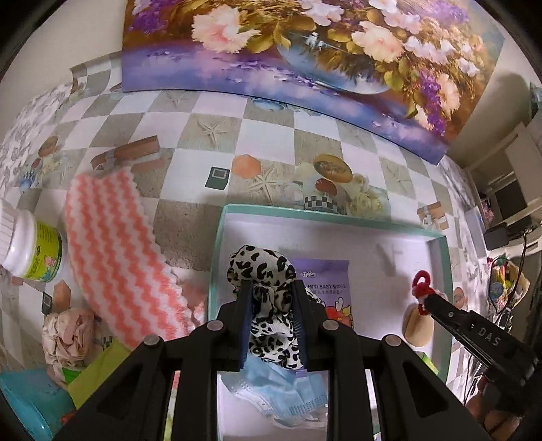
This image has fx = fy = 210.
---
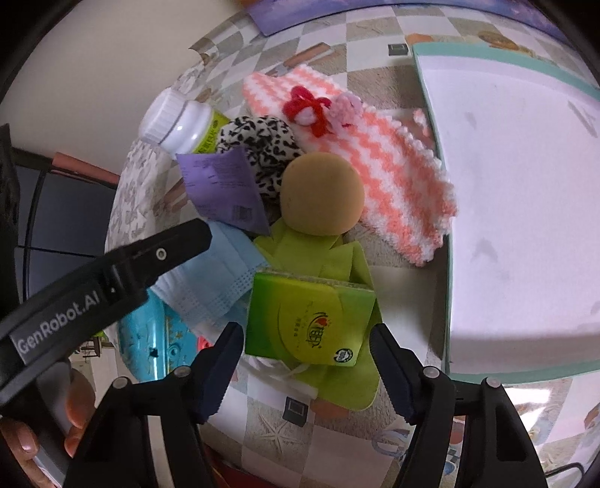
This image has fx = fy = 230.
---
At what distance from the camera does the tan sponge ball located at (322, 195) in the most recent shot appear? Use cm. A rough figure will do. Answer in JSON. {"answer_cm": 12}
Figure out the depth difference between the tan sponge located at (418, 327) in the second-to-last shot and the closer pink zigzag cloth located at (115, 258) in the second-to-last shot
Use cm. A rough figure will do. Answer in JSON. {"answer_cm": 4}
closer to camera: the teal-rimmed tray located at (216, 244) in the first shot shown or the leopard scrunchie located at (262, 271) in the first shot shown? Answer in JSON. {"answer": "leopard scrunchie"}
